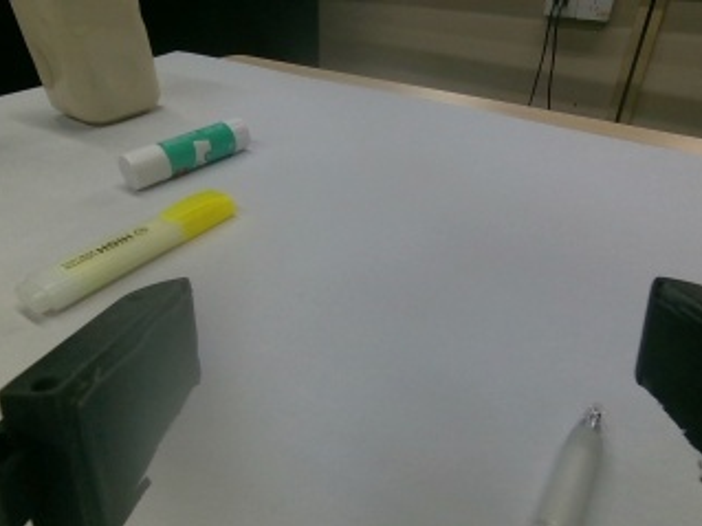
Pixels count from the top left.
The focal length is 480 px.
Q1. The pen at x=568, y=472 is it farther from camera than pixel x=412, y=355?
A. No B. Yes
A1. A.

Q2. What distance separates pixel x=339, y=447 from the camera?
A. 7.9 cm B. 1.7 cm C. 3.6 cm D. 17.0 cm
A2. D.

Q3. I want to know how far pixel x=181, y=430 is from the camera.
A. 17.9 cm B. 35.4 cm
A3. A.

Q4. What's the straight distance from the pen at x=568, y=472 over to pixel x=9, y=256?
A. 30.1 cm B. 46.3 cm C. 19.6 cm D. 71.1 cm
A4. A.

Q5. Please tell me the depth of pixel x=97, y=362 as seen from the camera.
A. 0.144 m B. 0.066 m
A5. B.

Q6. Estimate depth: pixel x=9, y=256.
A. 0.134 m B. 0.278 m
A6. B.

